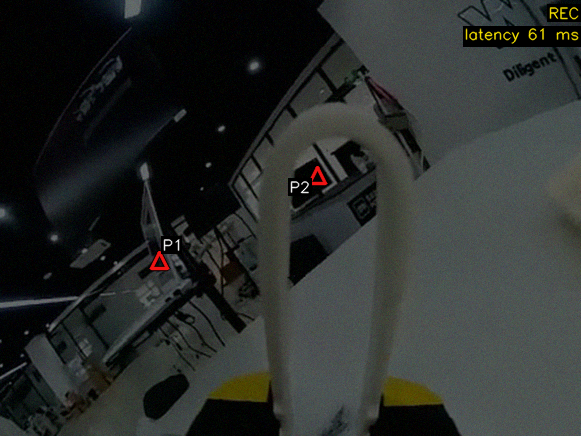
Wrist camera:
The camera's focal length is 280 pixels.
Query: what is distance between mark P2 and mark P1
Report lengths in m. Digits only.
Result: 2.383
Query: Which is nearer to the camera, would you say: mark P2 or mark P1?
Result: mark P1
